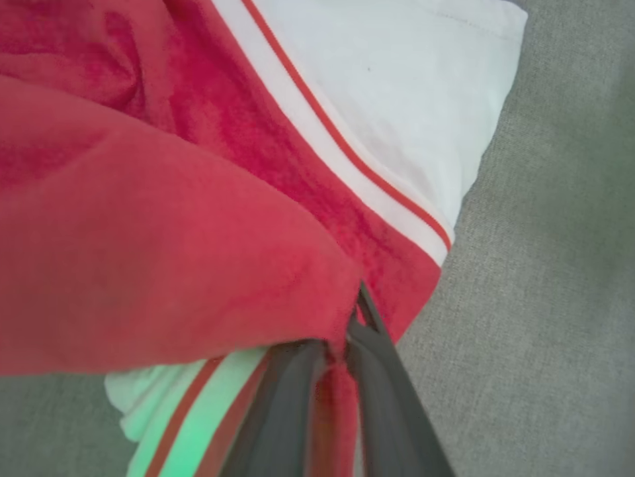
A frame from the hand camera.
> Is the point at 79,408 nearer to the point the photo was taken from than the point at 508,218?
Yes.
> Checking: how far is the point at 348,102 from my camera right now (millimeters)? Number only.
150
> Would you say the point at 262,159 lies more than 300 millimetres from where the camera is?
No.
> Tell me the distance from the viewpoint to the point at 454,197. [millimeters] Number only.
157
